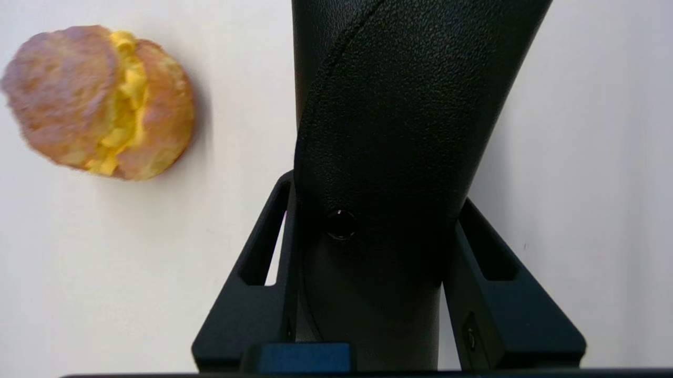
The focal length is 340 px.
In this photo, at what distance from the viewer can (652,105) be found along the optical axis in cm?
16.1

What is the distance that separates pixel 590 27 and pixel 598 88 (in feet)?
0.099

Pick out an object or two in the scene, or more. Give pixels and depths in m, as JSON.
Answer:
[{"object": "pastry", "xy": [100, 102], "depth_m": 0.142}, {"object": "case", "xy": [388, 121], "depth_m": 0.085}]

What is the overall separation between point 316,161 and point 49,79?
12.7cm

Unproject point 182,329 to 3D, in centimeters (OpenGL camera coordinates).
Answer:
(-9.6, -8.2, -20.3)

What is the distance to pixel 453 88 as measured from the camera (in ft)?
0.263

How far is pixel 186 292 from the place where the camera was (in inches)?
7.93

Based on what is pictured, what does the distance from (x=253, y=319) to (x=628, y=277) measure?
18.6 cm

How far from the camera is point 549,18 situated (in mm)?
165

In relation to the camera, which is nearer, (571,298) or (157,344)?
(571,298)

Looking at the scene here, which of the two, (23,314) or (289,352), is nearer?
(289,352)

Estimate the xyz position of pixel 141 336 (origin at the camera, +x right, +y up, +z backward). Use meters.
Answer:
(-0.124, -0.088, -0.208)

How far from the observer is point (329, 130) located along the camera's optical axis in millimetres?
89

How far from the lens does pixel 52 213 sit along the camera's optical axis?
0.695ft

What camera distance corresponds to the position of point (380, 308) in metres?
0.115

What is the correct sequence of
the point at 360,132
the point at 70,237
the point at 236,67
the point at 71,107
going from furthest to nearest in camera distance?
the point at 70,237 → the point at 236,67 → the point at 71,107 → the point at 360,132

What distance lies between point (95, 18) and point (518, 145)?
0.250 meters

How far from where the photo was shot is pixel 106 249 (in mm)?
208
